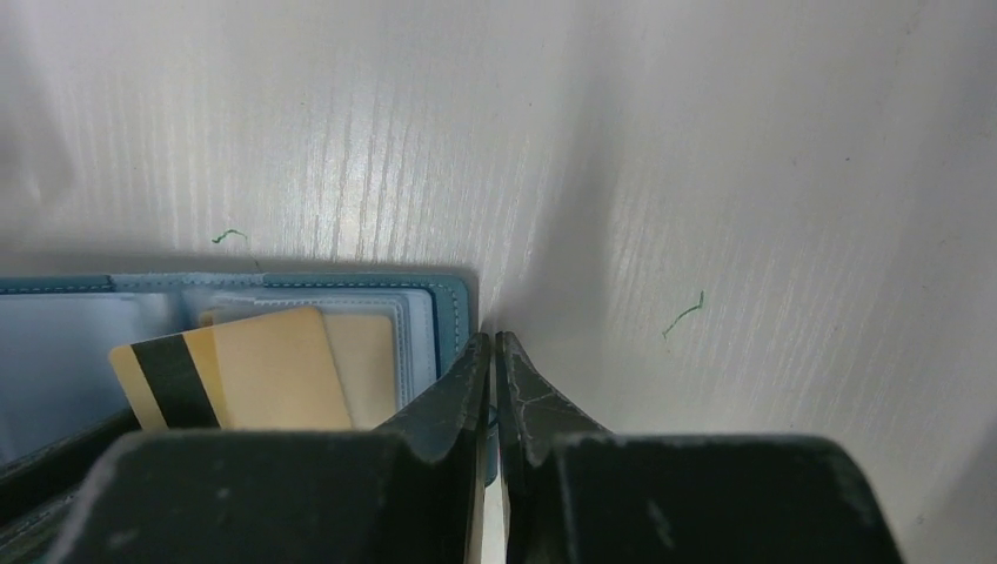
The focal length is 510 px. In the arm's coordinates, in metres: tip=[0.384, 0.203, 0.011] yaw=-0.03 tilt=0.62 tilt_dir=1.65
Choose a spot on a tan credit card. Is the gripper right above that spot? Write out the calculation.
Tan credit card: pixel (240, 375)
Going straight down, the gripper lands at: (491, 336)
Error right in the image ≈ -0.068 m
Error up in the image ≈ -0.006 m
Image right, in the arm's axes = (cos(yaw), sin(yaw)) = (cos(-0.03), sin(-0.03)) = (1.000, -0.030)
Image up, in the arm's axes = (-sin(yaw), cos(yaw)) = (0.030, 1.000)
Move = error right * image right + error up * image up = -0.068 * (1.000, -0.030) + (-0.006) * (0.030, 1.000) = (-0.068, -0.004) m
Target = tip + move = (0.384, 0.203) + (-0.068, -0.004) = (0.316, 0.199) m
Length of the move = sqrt((-0.068)^2 + (-0.004)^2) = 0.068 m
Lined up (within 0.02 m)? 0.068 >= 0.02, so no
